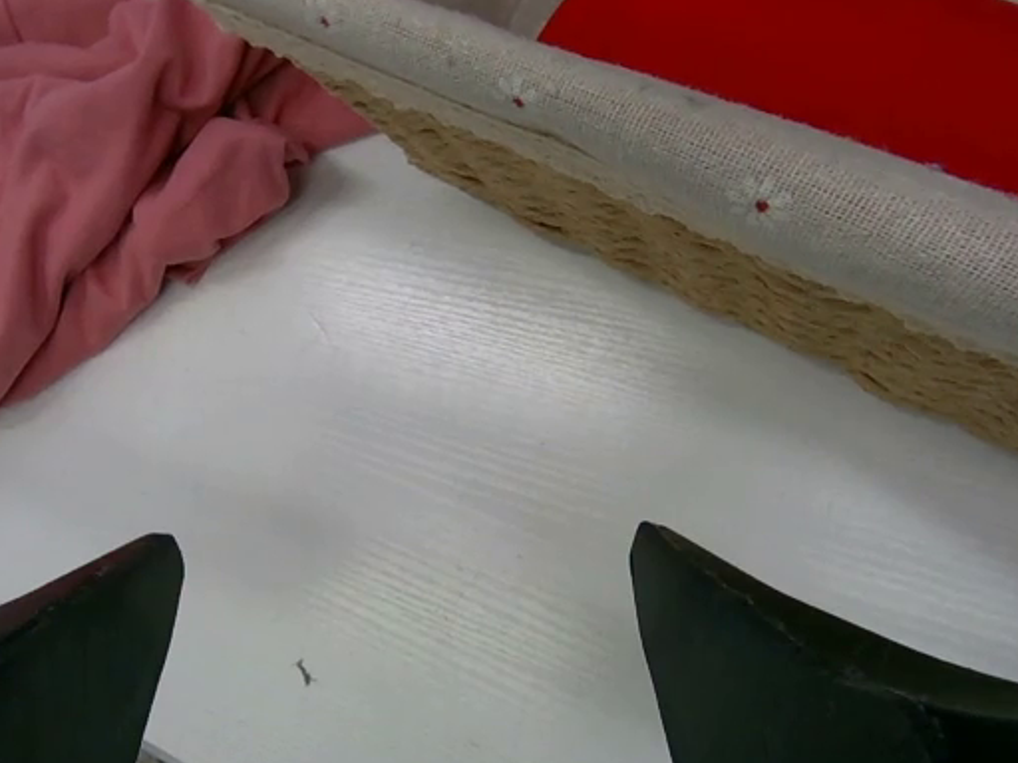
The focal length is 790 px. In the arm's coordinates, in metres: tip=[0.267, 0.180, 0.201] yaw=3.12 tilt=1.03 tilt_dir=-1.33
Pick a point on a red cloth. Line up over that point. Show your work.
Red cloth: pixel (98, 140)
Going straight down, the gripper lands at: (598, 533)
Gap right in the image ≈ -0.202 m
Gap up in the image ≈ 0.176 m
Image right, in the arm's axes = (cos(yaw), sin(yaw)) = (cos(3.12), sin(3.12)) = (-1.000, 0.022)
Image up, in the arm's axes = (-sin(yaw), cos(yaw)) = (-0.022, -1.000)
Move = gap right × image right + gap up × image up = -0.202 × (-1.000, 0.022) + 0.176 × (-0.022, -1.000) = (0.198, -0.180) m
Goal = tip + move = (0.267, 0.180) + (0.198, -0.180) = (0.465, 0.000) m
Distance to move = √(0.198² + (-0.180)²) = 0.268 m
Lined up before moving (within 0.02 m)? 0.268 ≥ 0.02, so no
